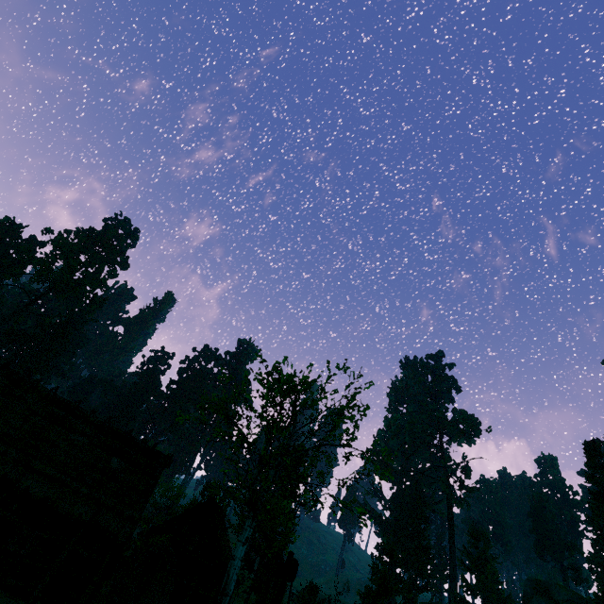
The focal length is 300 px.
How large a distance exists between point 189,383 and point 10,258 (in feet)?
152

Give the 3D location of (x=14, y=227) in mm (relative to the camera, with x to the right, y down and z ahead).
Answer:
(-63695, -16421, 66938)

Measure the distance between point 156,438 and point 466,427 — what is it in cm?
7274

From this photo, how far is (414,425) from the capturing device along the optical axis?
7006 cm

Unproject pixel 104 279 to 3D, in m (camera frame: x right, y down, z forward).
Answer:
(-44.72, -5.02, 68.31)

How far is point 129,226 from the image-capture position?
261ft

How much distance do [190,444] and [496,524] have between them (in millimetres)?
79850

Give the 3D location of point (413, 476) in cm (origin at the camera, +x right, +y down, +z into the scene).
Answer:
(2870, 4468, 7750)

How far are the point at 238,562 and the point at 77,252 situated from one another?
74.1 m

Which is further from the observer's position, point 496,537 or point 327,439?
point 496,537

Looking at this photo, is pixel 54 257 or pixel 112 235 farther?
pixel 112 235

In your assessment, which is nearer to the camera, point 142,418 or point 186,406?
point 142,418

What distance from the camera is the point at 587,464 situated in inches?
1480

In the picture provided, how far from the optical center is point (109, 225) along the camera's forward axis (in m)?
74.9

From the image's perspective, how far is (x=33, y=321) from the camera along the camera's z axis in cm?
7494

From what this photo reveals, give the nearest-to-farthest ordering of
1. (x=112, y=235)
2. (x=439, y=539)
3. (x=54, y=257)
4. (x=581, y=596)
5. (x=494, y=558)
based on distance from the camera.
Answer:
(x=581, y=596), (x=494, y=558), (x=54, y=257), (x=112, y=235), (x=439, y=539)

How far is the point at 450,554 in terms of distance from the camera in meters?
58.4

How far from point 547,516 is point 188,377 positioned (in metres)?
87.6

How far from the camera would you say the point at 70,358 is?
69.4 metres

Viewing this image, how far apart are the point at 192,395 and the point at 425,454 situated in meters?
60.5

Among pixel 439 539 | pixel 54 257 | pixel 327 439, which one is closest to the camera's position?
pixel 327 439

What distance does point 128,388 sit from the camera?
70.7m

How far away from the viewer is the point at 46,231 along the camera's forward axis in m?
61.6
